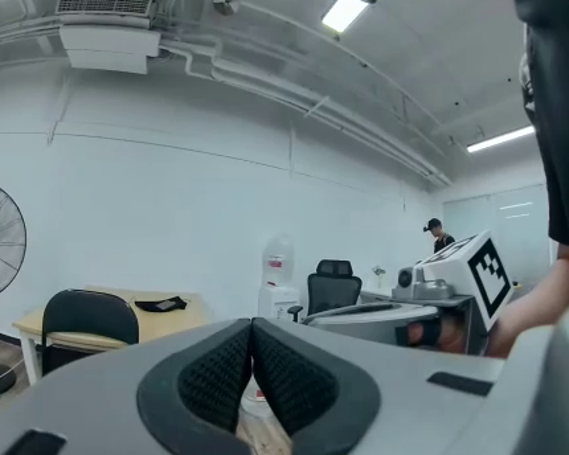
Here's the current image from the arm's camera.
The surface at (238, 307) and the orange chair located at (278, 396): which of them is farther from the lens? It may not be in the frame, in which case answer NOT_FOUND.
NOT_FOUND

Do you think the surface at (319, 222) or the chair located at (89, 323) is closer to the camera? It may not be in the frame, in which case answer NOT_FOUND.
the chair located at (89, 323)

